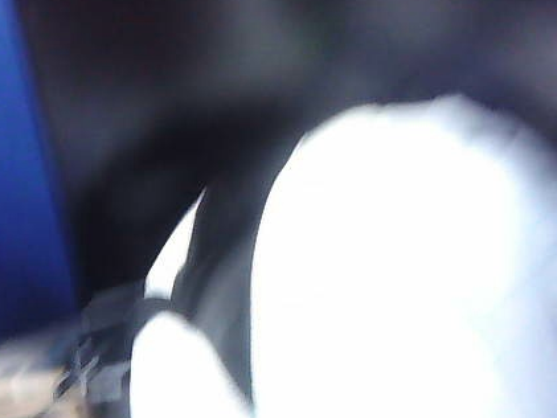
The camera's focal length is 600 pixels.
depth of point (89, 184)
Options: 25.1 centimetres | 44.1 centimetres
44.1 centimetres
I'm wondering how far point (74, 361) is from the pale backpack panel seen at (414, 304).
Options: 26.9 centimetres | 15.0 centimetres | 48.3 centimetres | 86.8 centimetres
26.9 centimetres
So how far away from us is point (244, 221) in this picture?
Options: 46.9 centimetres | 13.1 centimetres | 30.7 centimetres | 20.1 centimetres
46.9 centimetres
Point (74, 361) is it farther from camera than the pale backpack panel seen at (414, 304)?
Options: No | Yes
Yes
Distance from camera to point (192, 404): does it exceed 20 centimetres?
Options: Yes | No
Yes
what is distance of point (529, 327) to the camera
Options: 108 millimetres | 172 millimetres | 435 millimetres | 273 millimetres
435 millimetres
